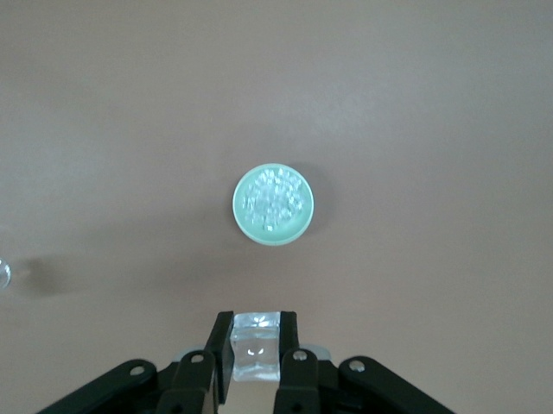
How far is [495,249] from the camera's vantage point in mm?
612

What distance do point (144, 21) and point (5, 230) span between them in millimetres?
471

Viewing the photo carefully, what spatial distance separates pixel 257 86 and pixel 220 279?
0.358m

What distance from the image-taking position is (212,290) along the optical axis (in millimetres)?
641

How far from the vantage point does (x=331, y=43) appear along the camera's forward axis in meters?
0.560

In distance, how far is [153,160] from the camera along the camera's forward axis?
0.603m

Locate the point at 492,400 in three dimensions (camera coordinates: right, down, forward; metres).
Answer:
(0.431, 0.387, 0.666)

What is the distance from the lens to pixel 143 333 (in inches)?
26.03

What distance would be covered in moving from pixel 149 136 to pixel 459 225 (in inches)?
22.91

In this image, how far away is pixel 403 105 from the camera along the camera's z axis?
0.574 m

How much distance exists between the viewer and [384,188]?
1.965 ft

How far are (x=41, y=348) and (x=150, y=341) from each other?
0.745ft

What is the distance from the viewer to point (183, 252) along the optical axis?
63.0cm

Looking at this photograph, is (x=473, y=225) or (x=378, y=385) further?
(x=473, y=225)

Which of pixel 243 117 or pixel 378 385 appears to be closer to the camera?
pixel 378 385

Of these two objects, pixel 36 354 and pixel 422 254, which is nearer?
pixel 422 254

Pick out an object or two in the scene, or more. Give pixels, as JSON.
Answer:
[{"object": "clear cube", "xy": [257, 349]}]

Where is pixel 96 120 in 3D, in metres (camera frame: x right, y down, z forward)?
(-0.325, -0.158, 0.593)
